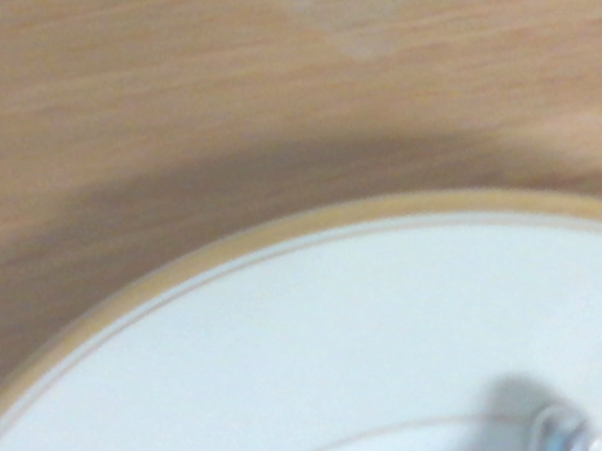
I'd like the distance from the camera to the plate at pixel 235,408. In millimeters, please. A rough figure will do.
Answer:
I'd say 245 mm.
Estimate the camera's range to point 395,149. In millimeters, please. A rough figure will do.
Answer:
It's about 260 mm away.
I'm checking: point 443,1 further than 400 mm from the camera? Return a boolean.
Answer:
False
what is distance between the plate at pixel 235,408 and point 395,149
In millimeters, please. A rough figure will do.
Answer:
It's about 59 mm.
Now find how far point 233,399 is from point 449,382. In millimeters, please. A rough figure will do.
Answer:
That's roughly 40 mm.
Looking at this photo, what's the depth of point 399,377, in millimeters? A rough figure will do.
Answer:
247 mm.
